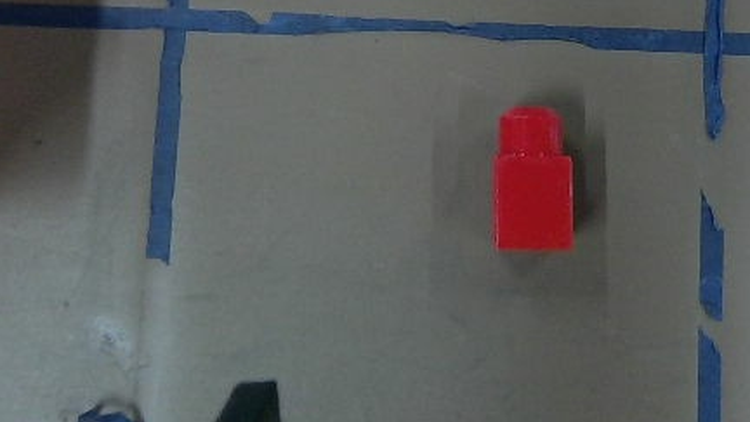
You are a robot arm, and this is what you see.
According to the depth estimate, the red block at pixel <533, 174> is 0.32 metres from the camera.
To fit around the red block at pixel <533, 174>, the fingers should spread 0.03 metres.
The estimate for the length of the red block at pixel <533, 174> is 0.06 metres.
